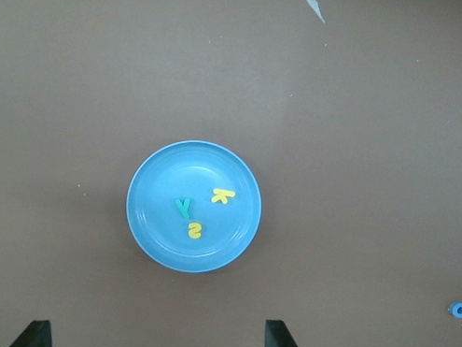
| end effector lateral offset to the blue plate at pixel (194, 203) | Right: 29 mm |
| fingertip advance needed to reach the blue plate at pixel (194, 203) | 390 mm |
